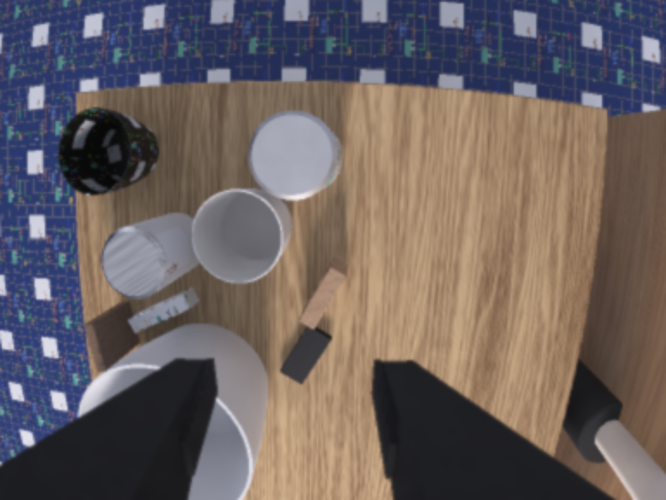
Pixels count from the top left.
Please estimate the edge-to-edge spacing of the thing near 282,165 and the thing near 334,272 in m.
0.07 meters.
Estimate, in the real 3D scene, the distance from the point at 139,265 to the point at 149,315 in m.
0.12 meters.
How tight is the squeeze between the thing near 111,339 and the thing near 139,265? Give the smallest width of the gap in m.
0.07 meters.
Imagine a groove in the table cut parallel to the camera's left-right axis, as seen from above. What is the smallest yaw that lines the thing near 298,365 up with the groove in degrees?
59 degrees.
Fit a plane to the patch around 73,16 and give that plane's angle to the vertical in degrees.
90 degrees.
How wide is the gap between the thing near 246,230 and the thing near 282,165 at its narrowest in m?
0.01 meters.
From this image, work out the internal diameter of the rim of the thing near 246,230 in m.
0.08 meters.
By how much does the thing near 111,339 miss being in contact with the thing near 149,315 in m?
0.01 meters.
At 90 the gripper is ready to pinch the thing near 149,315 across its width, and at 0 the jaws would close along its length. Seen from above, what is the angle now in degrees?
25 degrees.
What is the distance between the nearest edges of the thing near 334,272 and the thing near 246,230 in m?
0.05 meters.
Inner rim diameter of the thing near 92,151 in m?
0.08 meters.
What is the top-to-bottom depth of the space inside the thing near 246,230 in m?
0.08 meters.
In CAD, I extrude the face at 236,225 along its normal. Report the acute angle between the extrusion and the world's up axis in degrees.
0 degrees.
